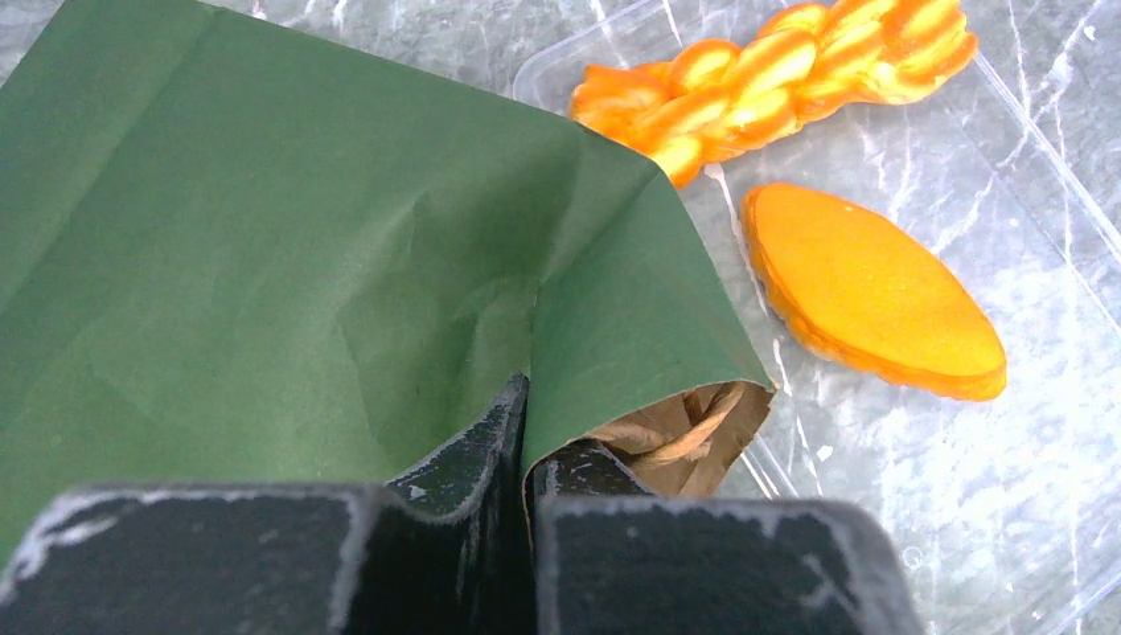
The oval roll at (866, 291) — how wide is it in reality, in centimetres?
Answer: 6.8 cm
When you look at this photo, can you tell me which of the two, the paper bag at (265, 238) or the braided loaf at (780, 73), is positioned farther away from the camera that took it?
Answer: the braided loaf
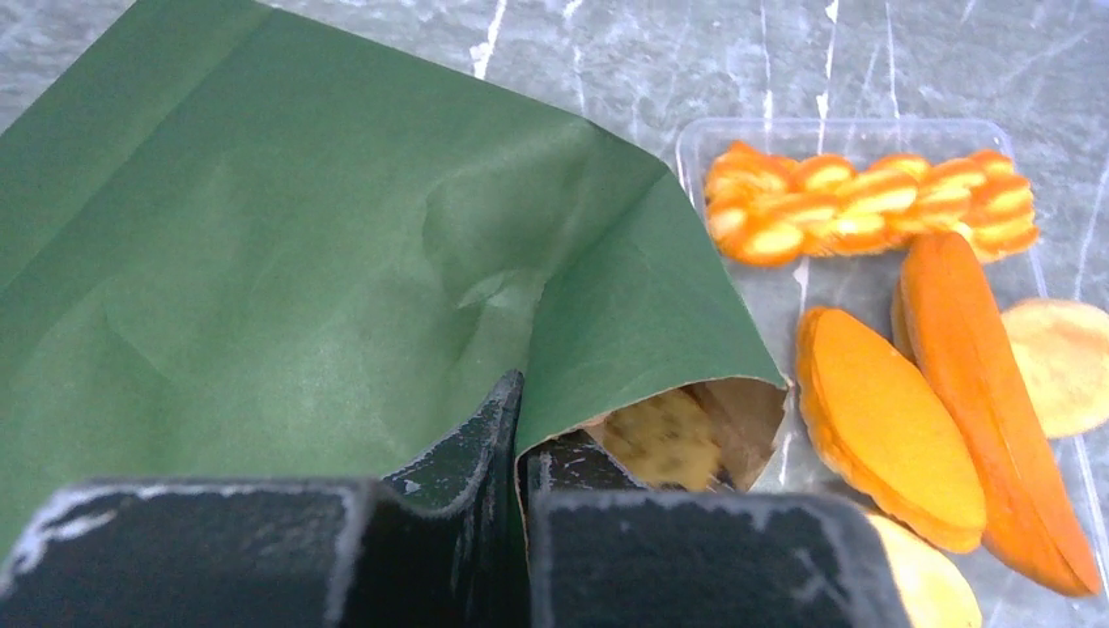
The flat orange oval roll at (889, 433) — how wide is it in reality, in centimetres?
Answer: 6.6 cm
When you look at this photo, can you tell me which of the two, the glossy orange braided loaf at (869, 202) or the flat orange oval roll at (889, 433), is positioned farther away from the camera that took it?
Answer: the glossy orange braided loaf
